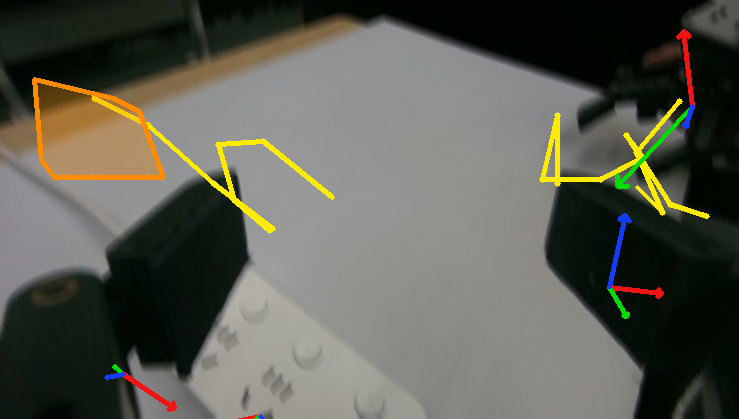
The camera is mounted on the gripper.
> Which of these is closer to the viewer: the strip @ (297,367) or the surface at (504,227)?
The strip @ (297,367) is nearer.
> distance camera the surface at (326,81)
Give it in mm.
Looks like 497 millimeters.
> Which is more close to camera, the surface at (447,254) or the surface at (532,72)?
The surface at (447,254) is closer to the camera.
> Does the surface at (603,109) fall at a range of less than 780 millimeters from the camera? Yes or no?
Yes.
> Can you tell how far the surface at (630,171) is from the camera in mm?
It's about 398 millimeters away.
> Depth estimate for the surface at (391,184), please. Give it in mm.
Around 358 millimeters.
